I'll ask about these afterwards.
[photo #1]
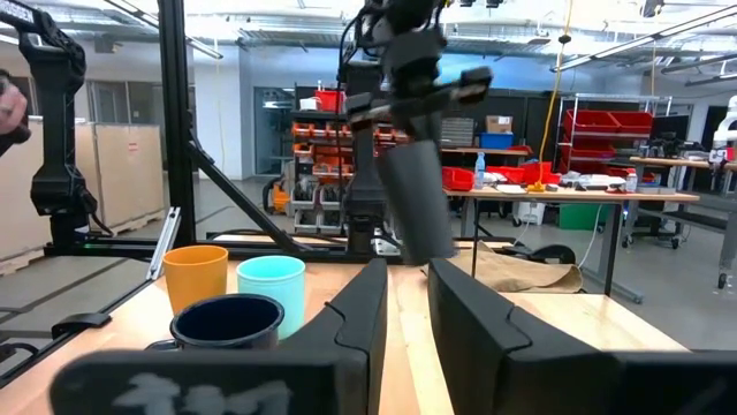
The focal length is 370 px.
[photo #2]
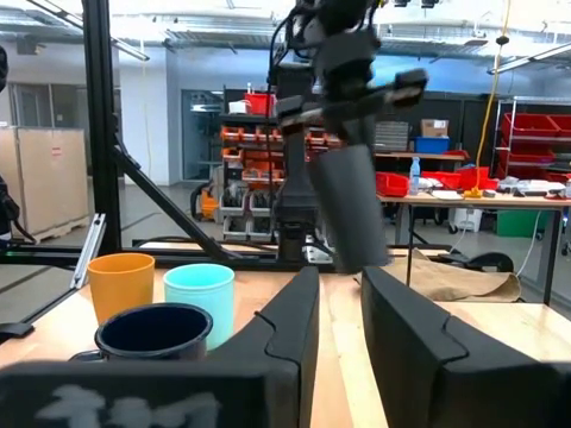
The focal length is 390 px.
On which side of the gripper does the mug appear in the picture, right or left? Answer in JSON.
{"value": "left"}
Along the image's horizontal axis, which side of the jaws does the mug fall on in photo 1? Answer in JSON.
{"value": "left"}
